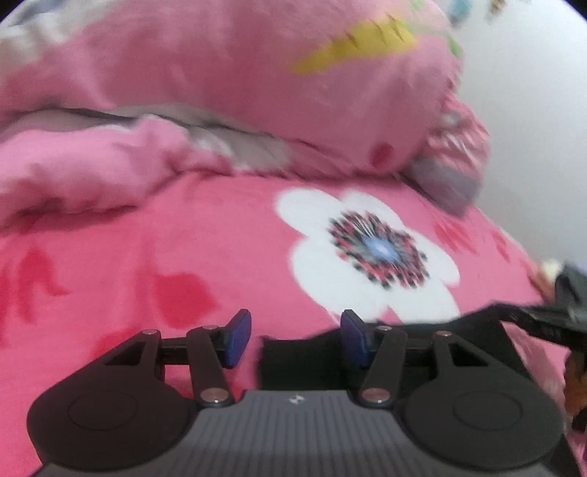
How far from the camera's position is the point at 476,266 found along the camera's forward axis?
34.3cm

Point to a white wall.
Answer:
[531, 109]

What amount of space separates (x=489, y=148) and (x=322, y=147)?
1.138ft

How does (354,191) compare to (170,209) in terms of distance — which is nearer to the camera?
(170,209)

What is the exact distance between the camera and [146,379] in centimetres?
6.1

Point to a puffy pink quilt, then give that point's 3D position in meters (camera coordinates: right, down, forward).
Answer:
[228, 84], at (-0.074, -0.183, 0.257)

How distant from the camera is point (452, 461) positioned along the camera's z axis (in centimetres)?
3.4

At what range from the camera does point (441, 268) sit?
0.306m

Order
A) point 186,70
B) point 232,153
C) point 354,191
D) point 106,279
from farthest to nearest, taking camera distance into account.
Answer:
point 354,191, point 232,153, point 186,70, point 106,279

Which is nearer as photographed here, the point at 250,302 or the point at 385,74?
the point at 250,302

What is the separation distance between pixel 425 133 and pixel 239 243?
385mm

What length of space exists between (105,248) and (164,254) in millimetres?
54

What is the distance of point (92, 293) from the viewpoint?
0.154 meters

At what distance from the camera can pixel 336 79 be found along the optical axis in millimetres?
274

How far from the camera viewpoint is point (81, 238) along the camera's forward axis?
18.4 centimetres

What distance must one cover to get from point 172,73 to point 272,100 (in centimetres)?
12.0

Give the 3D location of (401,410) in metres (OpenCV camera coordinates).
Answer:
(0.025, 0.038, 0.054)

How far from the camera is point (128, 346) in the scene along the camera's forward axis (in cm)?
7.8

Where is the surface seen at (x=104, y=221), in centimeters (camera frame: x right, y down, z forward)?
(-17.1, -2.6, 20.3)
